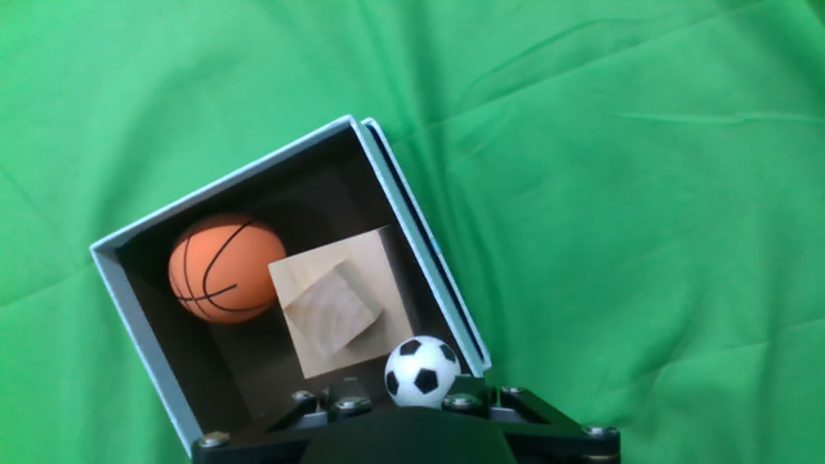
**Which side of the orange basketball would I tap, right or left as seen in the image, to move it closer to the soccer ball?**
Left.

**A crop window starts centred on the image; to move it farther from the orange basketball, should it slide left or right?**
Right.

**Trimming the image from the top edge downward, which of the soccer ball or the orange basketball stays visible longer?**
The soccer ball.

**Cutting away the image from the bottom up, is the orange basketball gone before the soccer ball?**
No.

